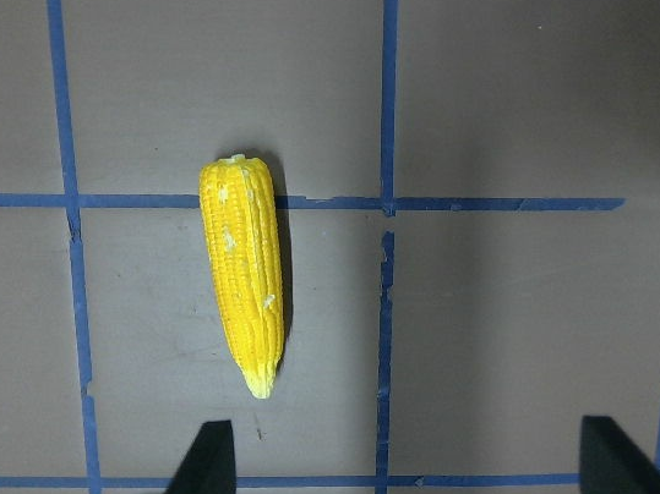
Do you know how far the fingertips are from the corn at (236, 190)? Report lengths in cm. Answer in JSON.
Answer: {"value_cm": 25.3}
